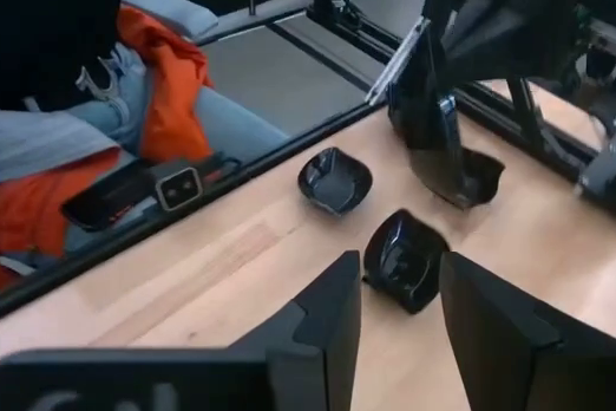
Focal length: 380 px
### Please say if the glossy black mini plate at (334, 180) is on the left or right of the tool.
Left.

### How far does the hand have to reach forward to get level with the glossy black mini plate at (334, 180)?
39.1 centimeters.

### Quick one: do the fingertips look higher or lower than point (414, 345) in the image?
Higher.

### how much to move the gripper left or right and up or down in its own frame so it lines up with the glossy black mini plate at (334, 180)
4.5 centimeters to the left, 8.8 centimeters down.

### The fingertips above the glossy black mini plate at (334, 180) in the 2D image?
No.

